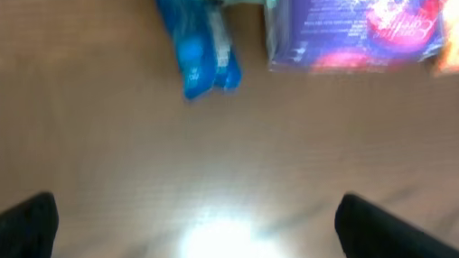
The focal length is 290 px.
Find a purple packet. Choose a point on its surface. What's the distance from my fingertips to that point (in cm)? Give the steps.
Where the fingertips would meet: at (191, 209), depth ≈ 9.5 cm
Purple packet: at (353, 23), depth ≈ 22.0 cm
Ahead = object depth − fingertip depth = 22.0 − 9.5 = 12.5 cm
Right of the fingertips ≈ 12.1 cm
Down from the fingertips ≈ -9.6 cm
Distance = √(ahead² + right² + down²) = √(12.5² + 12.1² + (-9.6)²) = 19.9 cm
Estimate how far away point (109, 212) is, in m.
0.282
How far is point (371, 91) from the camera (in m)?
0.274
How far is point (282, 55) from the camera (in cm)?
24.1
